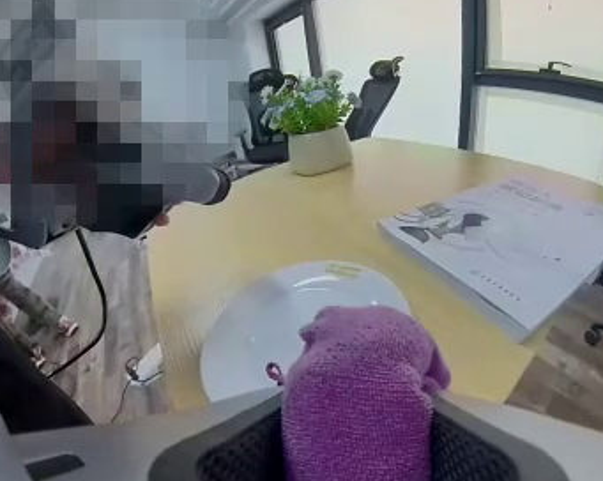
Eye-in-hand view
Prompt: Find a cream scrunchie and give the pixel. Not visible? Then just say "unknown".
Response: unknown

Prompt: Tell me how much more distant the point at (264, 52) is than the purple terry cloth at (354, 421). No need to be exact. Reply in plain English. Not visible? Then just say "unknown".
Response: Depth difference is 117 inches.

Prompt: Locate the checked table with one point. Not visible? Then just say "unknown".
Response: unknown

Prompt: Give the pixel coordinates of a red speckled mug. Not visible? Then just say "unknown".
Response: unknown

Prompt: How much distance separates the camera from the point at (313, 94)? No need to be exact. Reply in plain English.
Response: Close to 18 inches.

